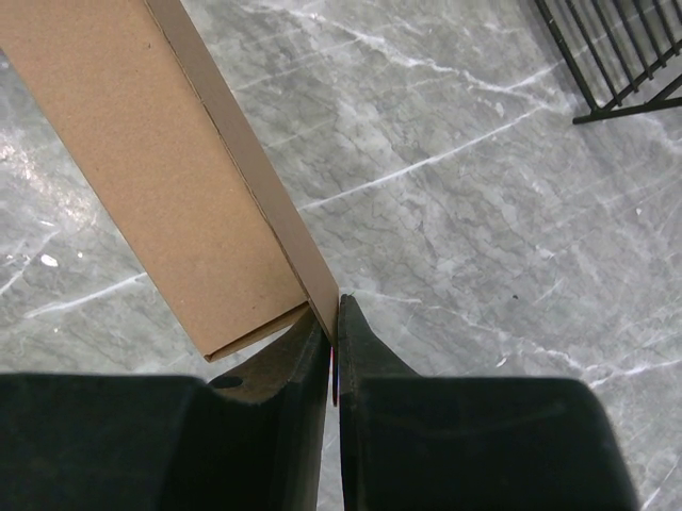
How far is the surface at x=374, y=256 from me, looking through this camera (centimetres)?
26.3 centimetres
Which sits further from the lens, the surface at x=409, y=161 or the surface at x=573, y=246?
the surface at x=573, y=246
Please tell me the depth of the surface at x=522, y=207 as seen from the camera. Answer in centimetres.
28.4 centimetres
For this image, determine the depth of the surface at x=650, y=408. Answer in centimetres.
34.9 centimetres
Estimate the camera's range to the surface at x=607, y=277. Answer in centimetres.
31.3 centimetres
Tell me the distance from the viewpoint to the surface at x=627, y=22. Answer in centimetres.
27.9 centimetres
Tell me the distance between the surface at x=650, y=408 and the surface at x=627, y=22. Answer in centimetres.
30.2 centimetres
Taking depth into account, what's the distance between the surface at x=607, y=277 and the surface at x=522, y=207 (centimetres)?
9.6 centimetres
